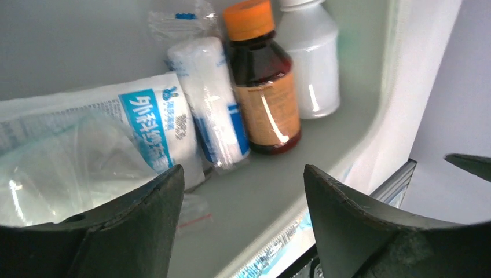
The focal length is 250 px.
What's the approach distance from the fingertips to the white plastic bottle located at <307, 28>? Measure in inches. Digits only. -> 3.1
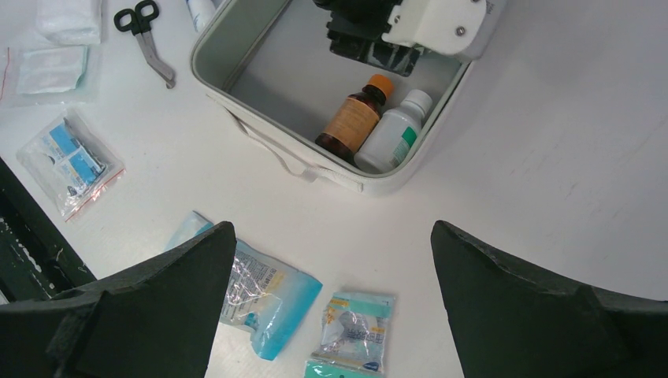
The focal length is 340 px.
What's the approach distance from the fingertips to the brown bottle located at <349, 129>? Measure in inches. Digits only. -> 7.3
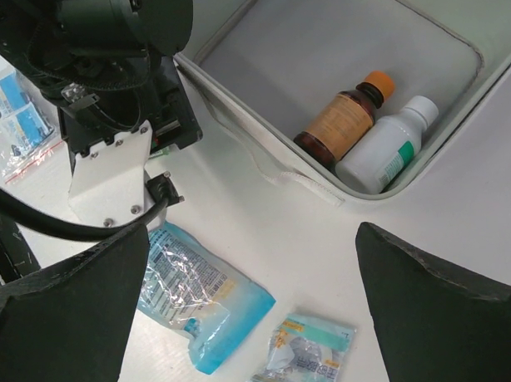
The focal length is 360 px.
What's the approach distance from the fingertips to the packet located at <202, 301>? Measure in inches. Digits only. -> 1.9
